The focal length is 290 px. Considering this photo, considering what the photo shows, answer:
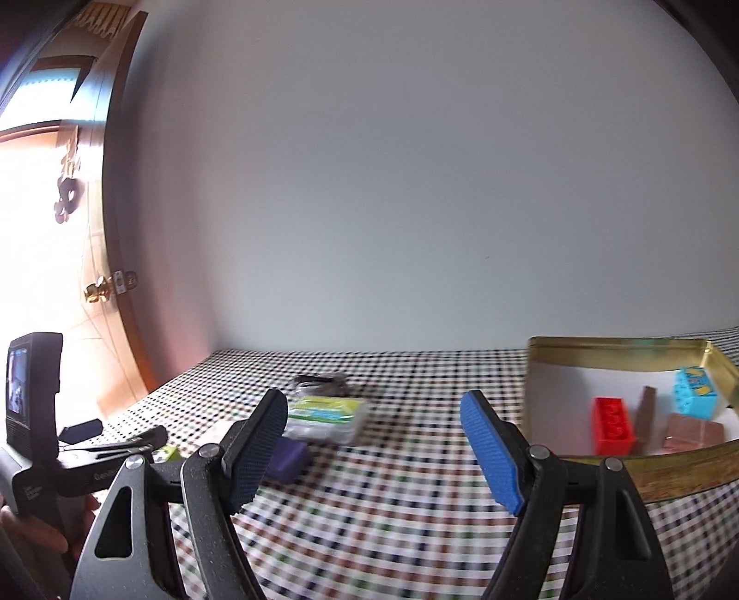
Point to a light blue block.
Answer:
(696,393)

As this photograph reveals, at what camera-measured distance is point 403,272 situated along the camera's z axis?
40.3 cm

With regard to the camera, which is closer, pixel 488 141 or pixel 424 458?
pixel 424 458

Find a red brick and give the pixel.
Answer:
[612, 425]

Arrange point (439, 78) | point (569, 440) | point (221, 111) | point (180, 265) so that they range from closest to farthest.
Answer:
point (569, 440) → point (439, 78) → point (221, 111) → point (180, 265)

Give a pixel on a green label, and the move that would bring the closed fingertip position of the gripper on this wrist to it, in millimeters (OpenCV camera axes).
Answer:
(326,416), offset (-47, 60, 132)

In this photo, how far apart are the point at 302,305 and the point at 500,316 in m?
0.316

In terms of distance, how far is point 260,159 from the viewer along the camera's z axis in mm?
404

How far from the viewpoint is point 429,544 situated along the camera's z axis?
0.142 metres

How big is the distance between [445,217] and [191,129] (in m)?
0.554

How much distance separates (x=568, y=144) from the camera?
0.267 metres

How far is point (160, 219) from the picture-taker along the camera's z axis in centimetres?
51.6

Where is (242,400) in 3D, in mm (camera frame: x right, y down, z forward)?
(-181, 117, 352)

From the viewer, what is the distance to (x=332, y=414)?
0.263 metres

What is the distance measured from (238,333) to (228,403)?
8.91 inches

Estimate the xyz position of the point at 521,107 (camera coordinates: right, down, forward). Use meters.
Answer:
(0.199, -0.281, 0.269)

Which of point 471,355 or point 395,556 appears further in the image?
point 471,355

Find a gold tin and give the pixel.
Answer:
(619, 349)

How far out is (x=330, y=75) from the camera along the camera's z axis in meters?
0.323

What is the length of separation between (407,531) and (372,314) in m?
0.323

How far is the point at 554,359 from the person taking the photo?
0.958 feet
